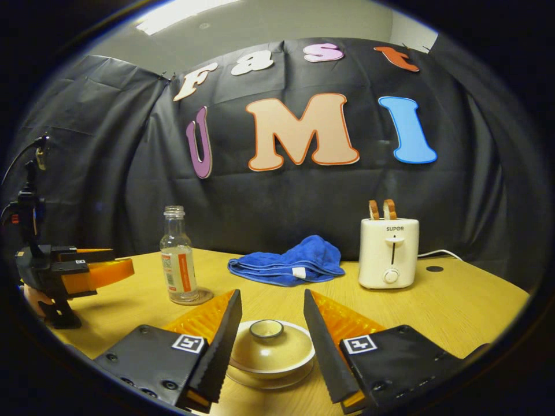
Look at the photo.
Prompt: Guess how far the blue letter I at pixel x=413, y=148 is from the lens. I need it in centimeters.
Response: around 48.1 centimetres

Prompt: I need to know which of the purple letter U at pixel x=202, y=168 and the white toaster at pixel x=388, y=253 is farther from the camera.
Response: the purple letter U

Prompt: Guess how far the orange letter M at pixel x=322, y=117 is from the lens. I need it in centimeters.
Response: around 57.5 centimetres

